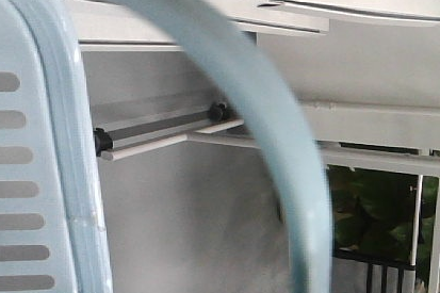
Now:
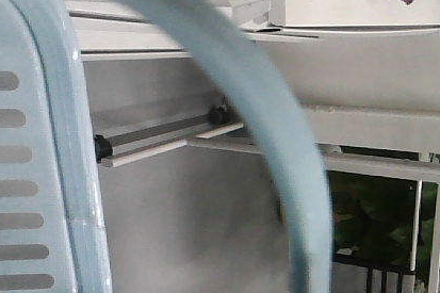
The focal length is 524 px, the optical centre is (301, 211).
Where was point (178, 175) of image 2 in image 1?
[177, 171]
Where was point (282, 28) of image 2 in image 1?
[285, 2]
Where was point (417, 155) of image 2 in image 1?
[417, 151]
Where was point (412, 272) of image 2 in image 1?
[413, 267]
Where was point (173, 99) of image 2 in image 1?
[172, 95]
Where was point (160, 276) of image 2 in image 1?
[159, 273]
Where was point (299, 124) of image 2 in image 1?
moved
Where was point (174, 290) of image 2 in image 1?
[173, 287]
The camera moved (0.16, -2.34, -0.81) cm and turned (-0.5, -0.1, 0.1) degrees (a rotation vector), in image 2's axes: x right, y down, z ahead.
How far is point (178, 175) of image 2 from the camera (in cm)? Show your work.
In image 1: (177, 171)
Lens distortion: small
Without the rotation = (177, 171) rotated by (0.5, 0.1, -0.1) degrees = (178, 167)
Disparity in y = 167 - 175 = -8 px, too small to triangulate
Estimated depth ≈ 153.6 cm
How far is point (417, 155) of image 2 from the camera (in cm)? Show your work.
In image 1: (417, 151)
Lens distortion: small
Without the rotation = (417, 151) rotated by (0.5, 0.1, -0.1) degrees = (418, 146)
Disparity in y = 146 - 155 = -9 px, too small to triangulate
Estimated depth ≈ 151.4 cm
